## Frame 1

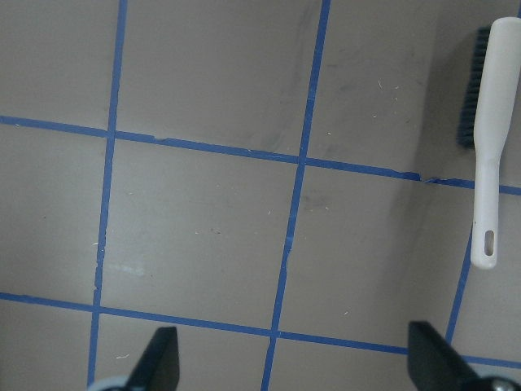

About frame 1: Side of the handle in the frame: right.
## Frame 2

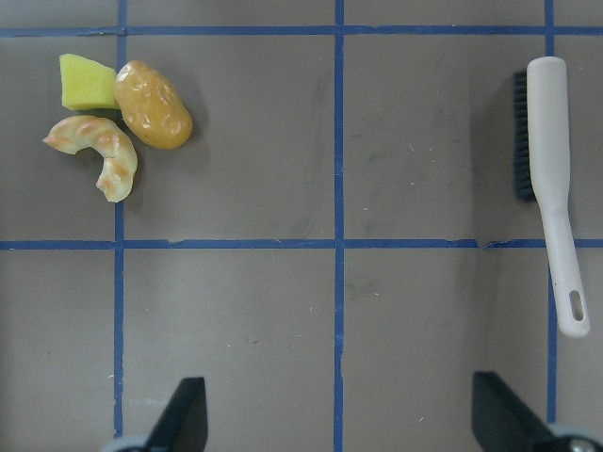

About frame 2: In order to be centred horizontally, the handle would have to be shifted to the left.
